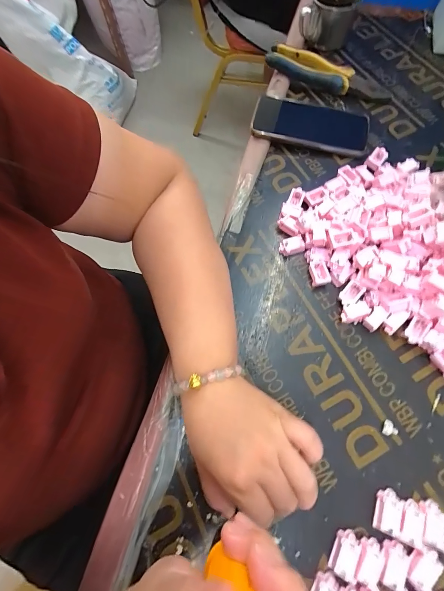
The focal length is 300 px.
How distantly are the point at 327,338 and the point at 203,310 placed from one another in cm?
14.3

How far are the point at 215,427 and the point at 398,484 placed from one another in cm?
18.4

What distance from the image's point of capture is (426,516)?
0.916 ft

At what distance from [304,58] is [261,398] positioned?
0.49 m

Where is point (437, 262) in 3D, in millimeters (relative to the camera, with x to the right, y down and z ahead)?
(225, -37, 310)

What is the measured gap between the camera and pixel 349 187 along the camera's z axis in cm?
36.9

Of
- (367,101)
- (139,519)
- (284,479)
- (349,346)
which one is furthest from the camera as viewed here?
(367,101)

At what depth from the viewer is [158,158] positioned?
31.4cm

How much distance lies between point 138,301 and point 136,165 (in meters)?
0.28

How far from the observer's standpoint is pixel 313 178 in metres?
0.40

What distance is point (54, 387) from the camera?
25.9cm

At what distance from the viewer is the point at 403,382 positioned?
320mm

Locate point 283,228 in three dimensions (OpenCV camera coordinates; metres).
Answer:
(0.077, -0.087, 0.367)

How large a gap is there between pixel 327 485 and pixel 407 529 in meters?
0.07

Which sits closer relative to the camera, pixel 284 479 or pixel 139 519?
pixel 284 479

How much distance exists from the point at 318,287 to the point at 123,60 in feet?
5.30

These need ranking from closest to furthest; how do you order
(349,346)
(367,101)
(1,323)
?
(1,323) < (349,346) < (367,101)

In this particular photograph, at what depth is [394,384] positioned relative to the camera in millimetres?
320

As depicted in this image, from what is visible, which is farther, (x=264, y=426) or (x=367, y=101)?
(x=367, y=101)

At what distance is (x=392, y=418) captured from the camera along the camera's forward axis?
1.019ft

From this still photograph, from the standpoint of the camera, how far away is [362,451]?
1.002 ft

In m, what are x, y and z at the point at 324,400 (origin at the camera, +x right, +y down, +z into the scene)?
(0.104, 0.103, 0.318)

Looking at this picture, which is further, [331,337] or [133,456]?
[331,337]
